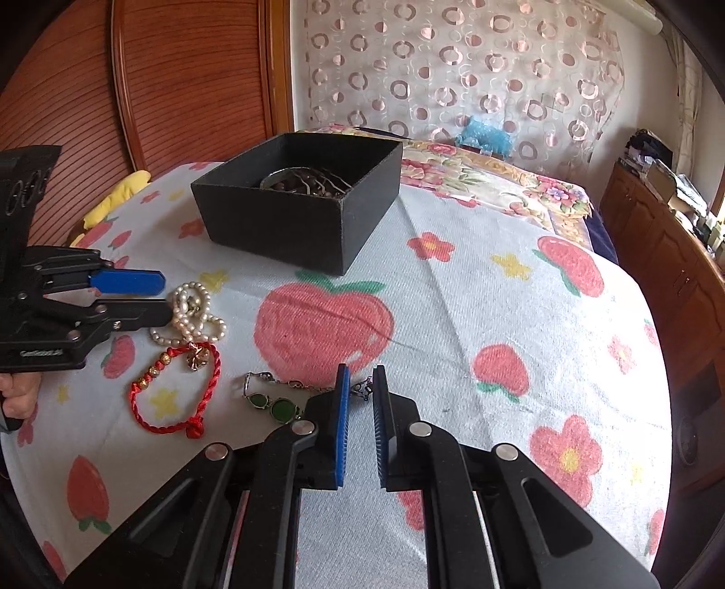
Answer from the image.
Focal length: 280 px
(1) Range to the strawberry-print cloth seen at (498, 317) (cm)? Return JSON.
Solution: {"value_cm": 15.9}
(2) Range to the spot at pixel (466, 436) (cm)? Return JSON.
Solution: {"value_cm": 11.4}
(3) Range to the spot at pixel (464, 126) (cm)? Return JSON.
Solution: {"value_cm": 154.6}
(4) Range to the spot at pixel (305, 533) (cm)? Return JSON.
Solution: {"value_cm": 8.5}
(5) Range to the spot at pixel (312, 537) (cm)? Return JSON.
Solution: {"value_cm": 8.4}
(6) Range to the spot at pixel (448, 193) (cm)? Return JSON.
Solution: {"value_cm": 84.5}
